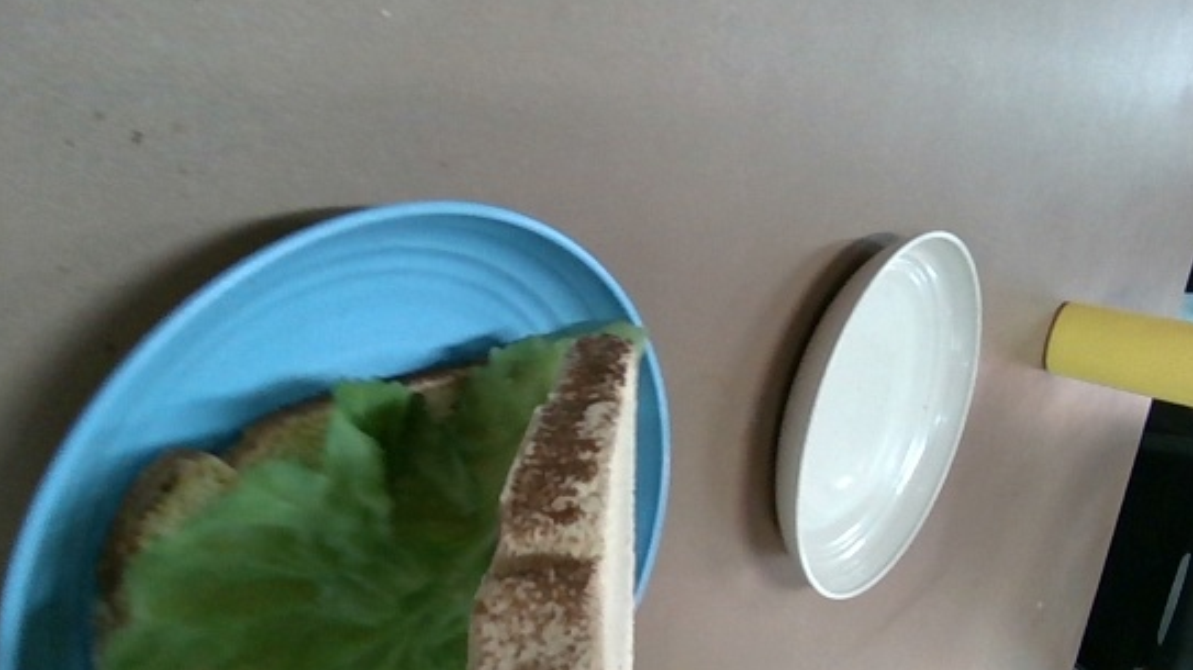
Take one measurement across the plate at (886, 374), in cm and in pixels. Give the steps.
Real span ≈ 19.6 cm
Opposite edges: (816, 590), (935, 232)
Span in the image = √((935 − 816)² + (590 − 232)²) = 377 px
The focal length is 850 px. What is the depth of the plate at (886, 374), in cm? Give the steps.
Distance = focal length × real span / span in the image = 850 × 19.6 / 377 = 44.2 cm
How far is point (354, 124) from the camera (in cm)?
21.2
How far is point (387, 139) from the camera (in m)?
0.220
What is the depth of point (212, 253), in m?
0.195
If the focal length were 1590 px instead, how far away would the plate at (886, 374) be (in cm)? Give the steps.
Distance = focal length × real span / span in the image = 1590 × 19.6 / 377 = 82.7 cm
